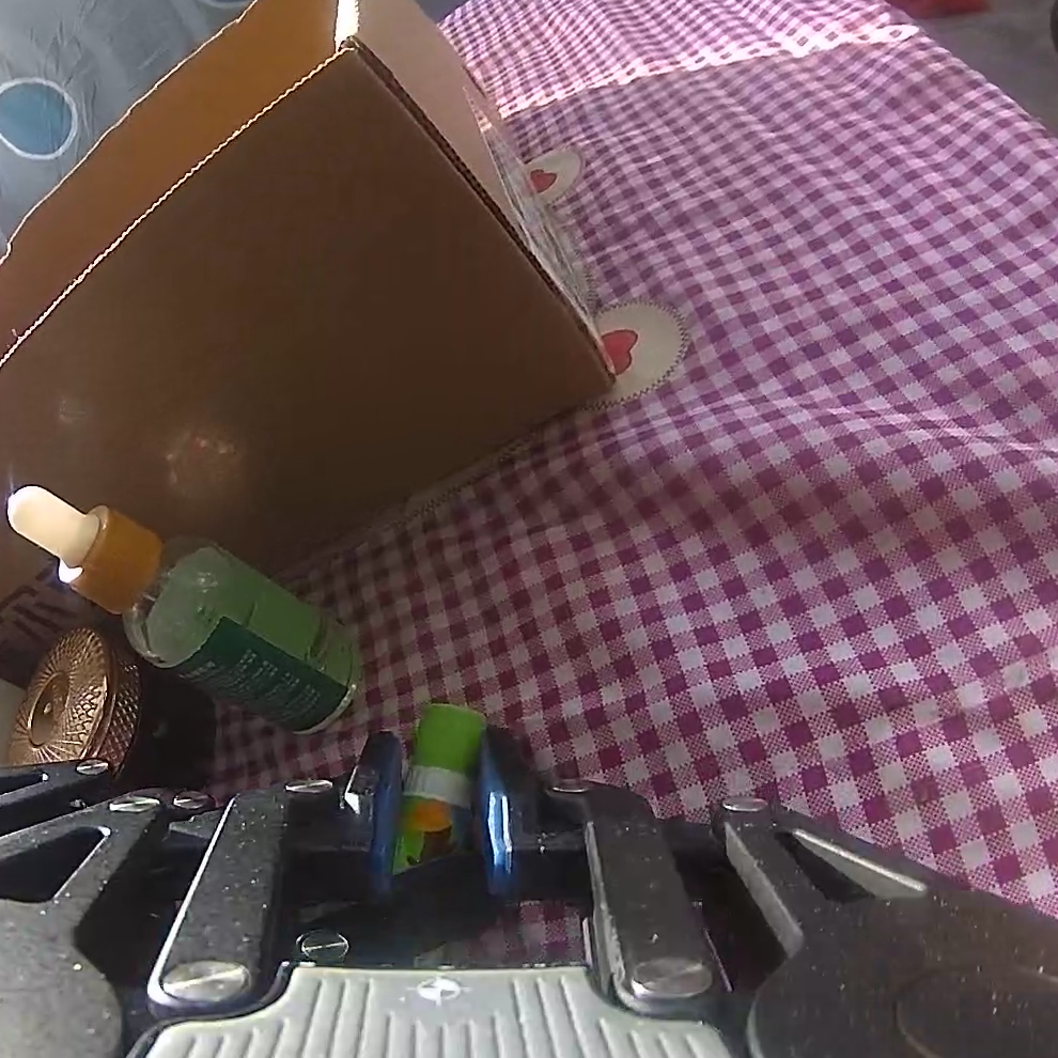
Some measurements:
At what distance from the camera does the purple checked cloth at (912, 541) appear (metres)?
Maybe 0.129 m.
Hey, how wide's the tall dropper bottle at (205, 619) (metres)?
About 0.030 m.
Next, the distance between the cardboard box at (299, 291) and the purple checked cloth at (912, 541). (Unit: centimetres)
Estimated: 13.3 cm.
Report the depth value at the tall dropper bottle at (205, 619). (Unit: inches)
Estimated at 6.5 in.
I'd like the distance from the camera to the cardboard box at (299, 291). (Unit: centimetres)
16.2 cm or so.
